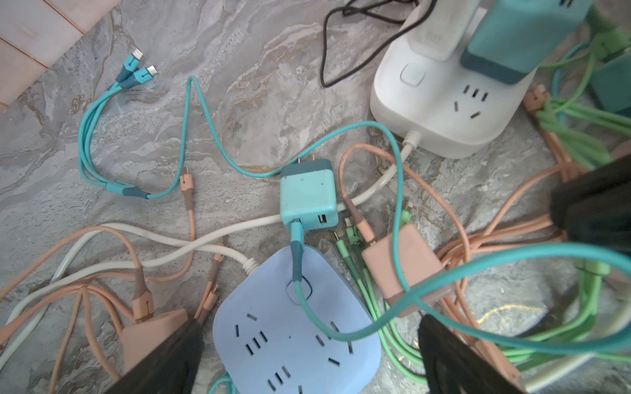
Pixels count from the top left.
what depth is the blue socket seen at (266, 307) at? Somewhere near 0.15m.
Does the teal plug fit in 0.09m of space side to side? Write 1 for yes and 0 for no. 1
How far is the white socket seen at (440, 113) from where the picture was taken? The camera is 0.16m from the white socket seen at (440, 113).
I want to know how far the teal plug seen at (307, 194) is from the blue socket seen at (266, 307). About 0.08m, straight-line.
